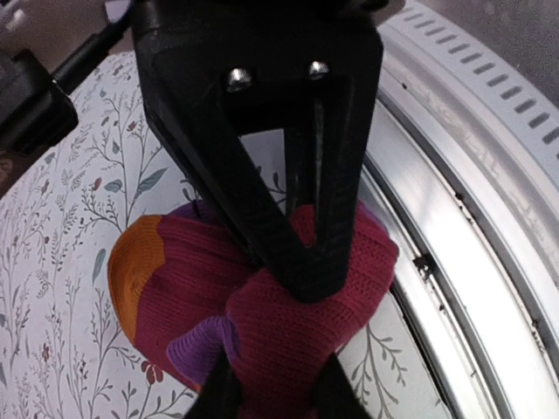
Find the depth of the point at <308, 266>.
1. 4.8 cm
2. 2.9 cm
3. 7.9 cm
3. 7.9 cm
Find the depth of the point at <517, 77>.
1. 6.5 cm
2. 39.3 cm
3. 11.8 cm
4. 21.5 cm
3. 11.8 cm
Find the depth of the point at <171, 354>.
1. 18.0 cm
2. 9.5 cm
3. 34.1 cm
2. 9.5 cm
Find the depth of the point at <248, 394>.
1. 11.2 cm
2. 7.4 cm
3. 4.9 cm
2. 7.4 cm
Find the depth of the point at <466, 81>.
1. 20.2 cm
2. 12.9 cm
2. 12.9 cm
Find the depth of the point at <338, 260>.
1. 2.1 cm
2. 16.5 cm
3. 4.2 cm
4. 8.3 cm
4. 8.3 cm
